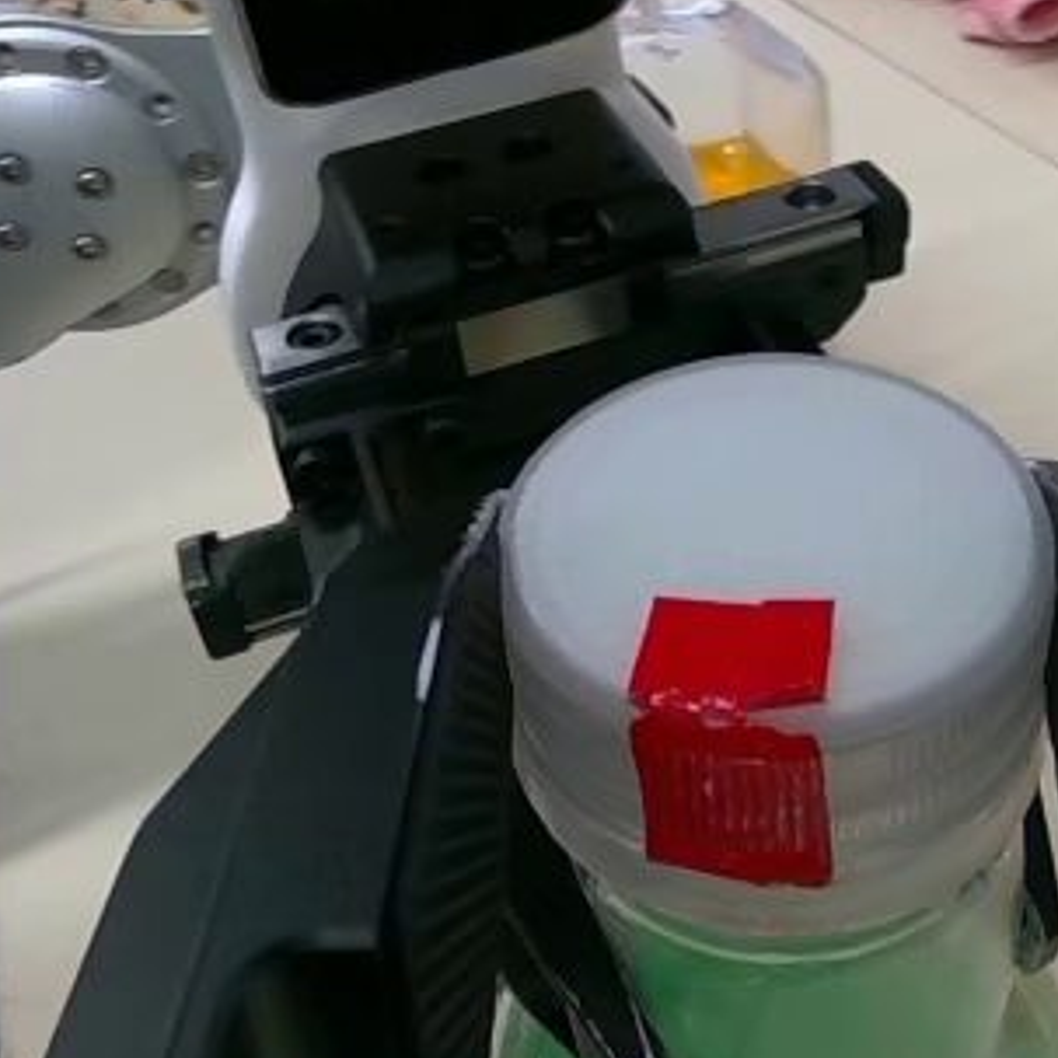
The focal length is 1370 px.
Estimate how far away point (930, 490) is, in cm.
9.0
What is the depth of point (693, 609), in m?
0.083
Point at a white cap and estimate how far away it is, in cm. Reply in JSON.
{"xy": [748, 476], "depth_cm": 9.2}
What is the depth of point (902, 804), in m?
0.080
